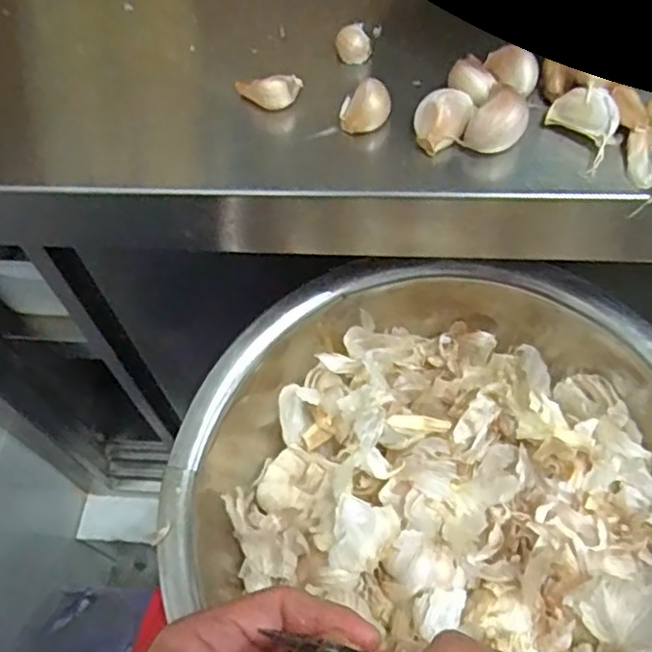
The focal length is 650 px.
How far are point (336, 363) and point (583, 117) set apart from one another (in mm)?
210

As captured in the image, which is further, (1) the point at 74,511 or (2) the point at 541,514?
(1) the point at 74,511

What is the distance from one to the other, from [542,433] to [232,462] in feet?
0.65

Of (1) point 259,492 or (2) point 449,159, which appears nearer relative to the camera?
(2) point 449,159

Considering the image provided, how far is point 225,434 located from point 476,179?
8.93 inches

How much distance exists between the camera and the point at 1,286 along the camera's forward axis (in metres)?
0.61

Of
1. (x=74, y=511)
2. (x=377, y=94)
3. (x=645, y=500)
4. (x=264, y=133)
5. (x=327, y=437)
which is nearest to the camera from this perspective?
(x=377, y=94)

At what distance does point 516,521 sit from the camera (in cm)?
40.0

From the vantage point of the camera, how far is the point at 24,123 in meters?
0.48

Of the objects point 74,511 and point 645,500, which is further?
point 74,511

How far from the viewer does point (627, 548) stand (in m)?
0.38

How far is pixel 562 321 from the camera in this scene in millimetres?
461

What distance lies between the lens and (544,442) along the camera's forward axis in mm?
407

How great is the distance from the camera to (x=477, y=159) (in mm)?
321

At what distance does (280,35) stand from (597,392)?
0.29 metres

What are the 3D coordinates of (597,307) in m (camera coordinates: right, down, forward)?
(0.168, -0.012, 0.403)

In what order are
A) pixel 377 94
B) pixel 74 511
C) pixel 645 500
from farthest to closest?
pixel 74 511, pixel 645 500, pixel 377 94

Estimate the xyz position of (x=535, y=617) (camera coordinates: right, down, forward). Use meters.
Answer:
(0.121, 0.169, 0.379)

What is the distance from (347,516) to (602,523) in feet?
0.50

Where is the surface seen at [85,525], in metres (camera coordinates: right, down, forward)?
(-0.332, 0.275, 0.901)

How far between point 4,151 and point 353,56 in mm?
283

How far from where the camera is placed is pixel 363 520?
0.39 meters

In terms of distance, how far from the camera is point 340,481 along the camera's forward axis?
0.41 m
